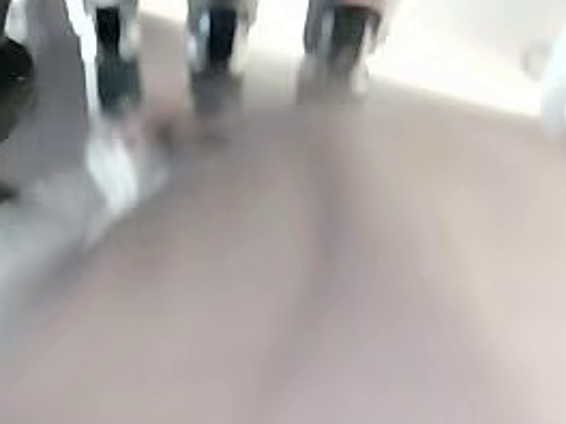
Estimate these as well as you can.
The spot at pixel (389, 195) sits 0.13m from the camera.
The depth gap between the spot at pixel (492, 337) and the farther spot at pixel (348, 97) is 0.02m.
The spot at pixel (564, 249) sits 0.13m from the camera.
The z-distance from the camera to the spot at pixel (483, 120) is 0.14m.
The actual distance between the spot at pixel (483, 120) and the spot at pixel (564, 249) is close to 0.03m.
